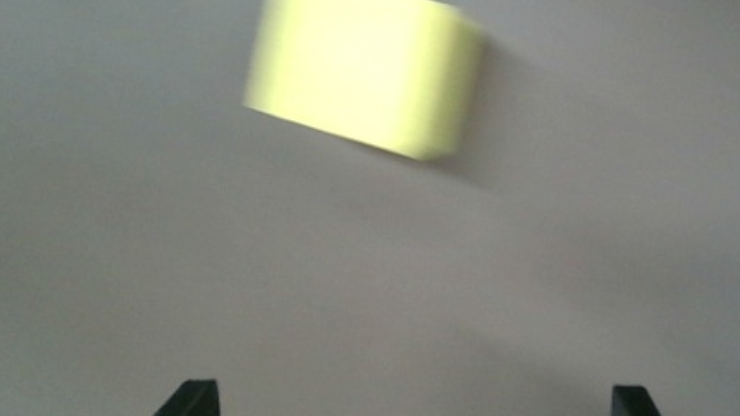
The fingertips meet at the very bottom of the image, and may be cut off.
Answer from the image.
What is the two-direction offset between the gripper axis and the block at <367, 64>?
left by 2.6 cm, up by 8.4 cm

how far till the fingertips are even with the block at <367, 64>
10.4 cm

